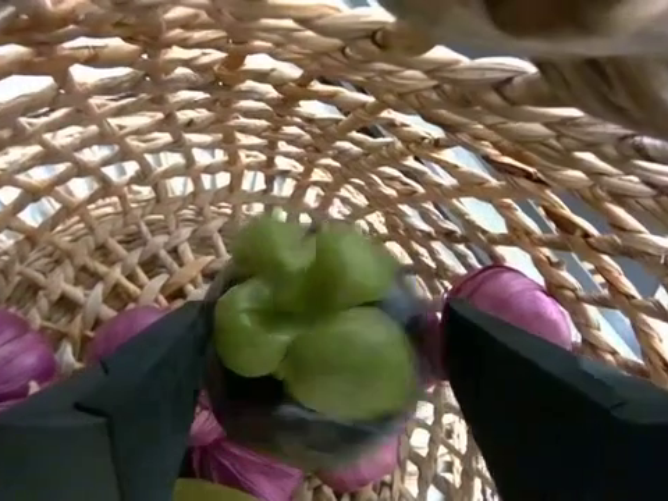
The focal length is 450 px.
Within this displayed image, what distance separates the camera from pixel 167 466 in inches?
2.91

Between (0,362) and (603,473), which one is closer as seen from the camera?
(603,473)

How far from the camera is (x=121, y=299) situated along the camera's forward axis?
213mm

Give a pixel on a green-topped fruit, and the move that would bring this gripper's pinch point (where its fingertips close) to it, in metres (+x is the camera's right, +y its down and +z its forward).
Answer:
[315,334], offset (-0.004, 0.000, -0.017)

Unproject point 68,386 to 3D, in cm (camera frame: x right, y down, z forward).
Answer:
(-3.9, 2.0, 6.2)

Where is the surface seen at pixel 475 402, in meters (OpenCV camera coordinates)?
(0.029, 0.031, 0.096)

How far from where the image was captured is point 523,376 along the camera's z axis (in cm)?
8.0

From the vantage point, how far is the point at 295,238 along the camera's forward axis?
0.326 ft

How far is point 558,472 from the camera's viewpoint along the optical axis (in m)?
0.073

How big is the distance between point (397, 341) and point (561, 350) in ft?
0.097

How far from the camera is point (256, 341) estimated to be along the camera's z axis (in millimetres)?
92

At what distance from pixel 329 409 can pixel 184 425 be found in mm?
30

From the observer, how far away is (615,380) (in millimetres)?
73

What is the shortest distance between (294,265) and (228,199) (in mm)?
149

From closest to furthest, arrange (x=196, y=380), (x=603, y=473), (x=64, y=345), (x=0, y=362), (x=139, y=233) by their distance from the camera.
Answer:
(x=603, y=473), (x=196, y=380), (x=0, y=362), (x=64, y=345), (x=139, y=233)

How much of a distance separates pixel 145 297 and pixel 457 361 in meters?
0.164

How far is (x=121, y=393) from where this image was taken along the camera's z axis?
0.061 metres

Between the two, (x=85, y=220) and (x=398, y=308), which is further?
(x=85, y=220)
